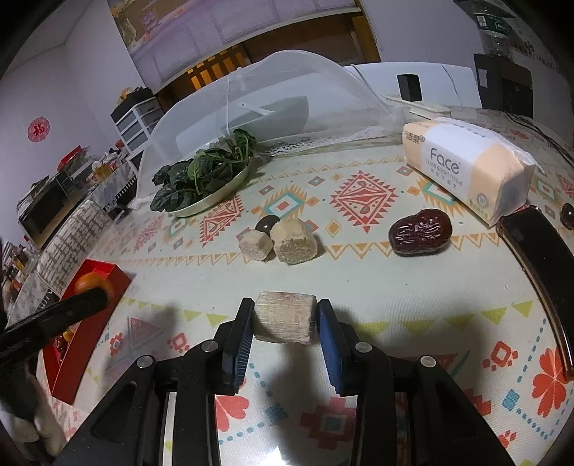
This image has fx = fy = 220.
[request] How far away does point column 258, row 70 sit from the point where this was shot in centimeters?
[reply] 35.6 centimeters.
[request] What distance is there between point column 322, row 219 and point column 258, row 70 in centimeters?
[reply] 39.1 centimeters.
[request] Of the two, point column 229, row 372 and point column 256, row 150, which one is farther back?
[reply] Point column 256, row 150.
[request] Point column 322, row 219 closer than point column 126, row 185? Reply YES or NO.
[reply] YES.
